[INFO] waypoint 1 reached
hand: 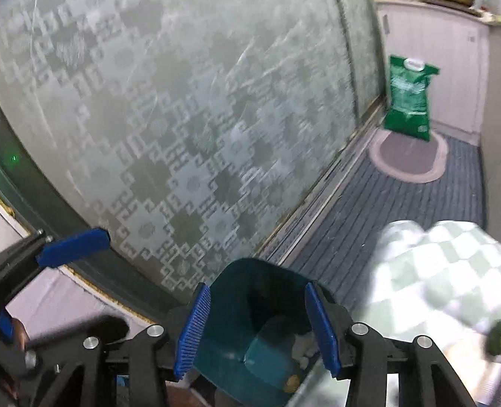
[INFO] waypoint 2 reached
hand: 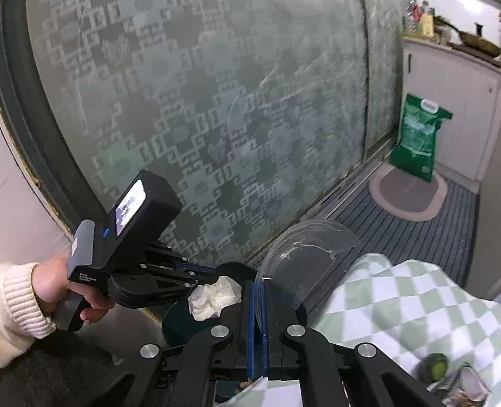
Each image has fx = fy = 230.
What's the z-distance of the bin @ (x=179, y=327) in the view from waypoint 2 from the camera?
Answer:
40.9 centimeters
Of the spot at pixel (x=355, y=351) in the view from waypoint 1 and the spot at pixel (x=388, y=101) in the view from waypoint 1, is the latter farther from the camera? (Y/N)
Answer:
Y
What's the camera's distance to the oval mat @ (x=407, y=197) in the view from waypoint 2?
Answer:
88.7 centimeters
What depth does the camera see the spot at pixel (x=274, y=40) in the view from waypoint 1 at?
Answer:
39.6 centimeters
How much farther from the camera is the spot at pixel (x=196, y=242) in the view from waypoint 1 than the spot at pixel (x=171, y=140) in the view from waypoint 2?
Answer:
7.4 centimeters
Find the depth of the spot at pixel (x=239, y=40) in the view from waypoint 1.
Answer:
34.4 centimeters
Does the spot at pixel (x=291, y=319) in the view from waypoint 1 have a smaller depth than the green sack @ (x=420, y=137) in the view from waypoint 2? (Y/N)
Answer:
Y
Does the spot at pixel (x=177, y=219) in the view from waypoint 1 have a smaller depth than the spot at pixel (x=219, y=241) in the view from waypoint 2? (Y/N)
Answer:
Y
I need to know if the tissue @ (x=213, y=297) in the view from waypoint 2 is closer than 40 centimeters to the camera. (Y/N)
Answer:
Y
